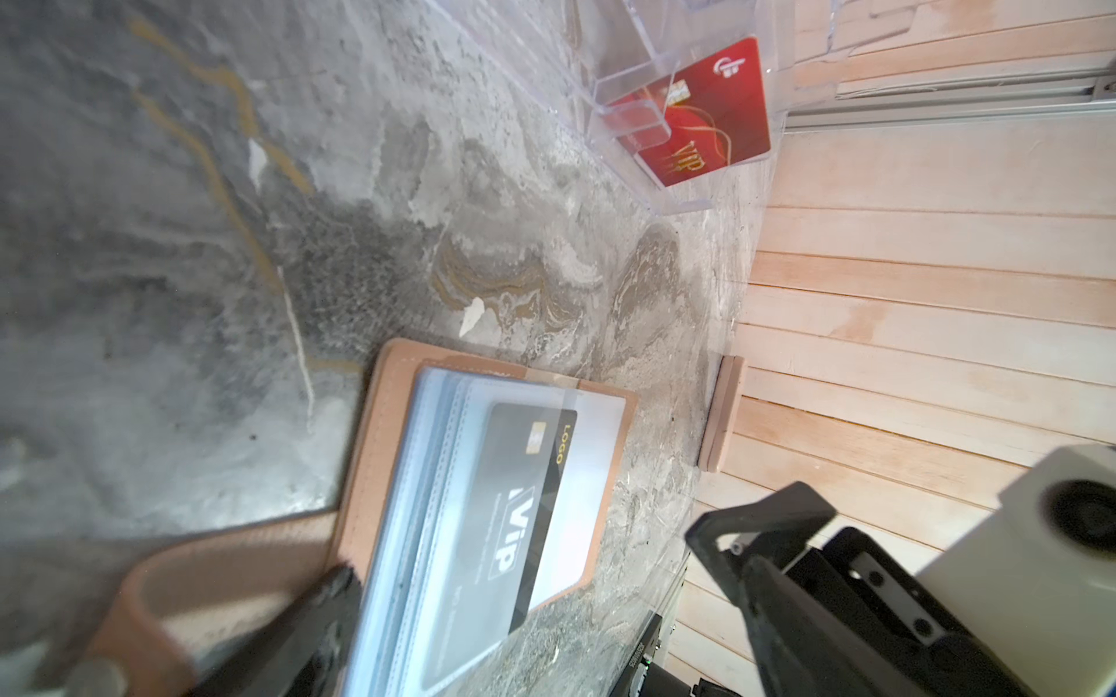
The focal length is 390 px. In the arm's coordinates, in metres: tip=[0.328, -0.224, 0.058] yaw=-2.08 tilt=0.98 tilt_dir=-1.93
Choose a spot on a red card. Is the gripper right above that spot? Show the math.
Red card: at (715, 114)
Going straight down, the gripper lands at: (433, 520)
Gap right in the image ≈ 0.130 m
Gap up in the image ≈ 0.115 m
Image right, in the arm's axes = (cos(yaw), sin(yaw)) = (cos(-2.08), sin(-2.08)) = (-0.487, -0.873)
Image up, in the arm's axes = (-sin(yaw), cos(yaw)) = (0.873, -0.487)
Move = gap right × image right + gap up × image up = 0.130 × (-0.487, -0.873) + 0.115 × (0.873, -0.487) = (0.037, -0.169) m
Goal = tip + move = (0.328, -0.224) + (0.037, -0.169) = (0.365, -0.393) m
Distance to move = √(0.037² + (-0.169)²) = 0.173 m
Lined up (within 0.02 m)? 0.173 ≥ 0.02, so no
